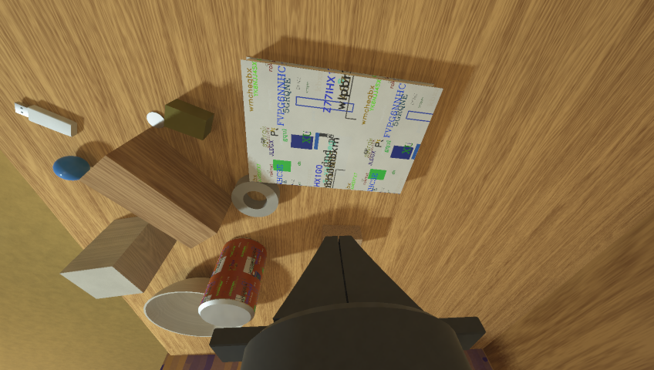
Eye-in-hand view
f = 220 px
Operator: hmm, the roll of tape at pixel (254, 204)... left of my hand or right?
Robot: Left
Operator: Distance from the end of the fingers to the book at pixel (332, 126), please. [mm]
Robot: 153 millimeters
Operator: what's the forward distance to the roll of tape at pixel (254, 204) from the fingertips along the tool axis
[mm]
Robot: 164 millimeters
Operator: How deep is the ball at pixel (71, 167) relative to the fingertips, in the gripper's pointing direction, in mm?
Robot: 150 millimeters
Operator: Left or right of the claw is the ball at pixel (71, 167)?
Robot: Left
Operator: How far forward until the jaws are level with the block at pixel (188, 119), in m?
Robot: 0.152 meters
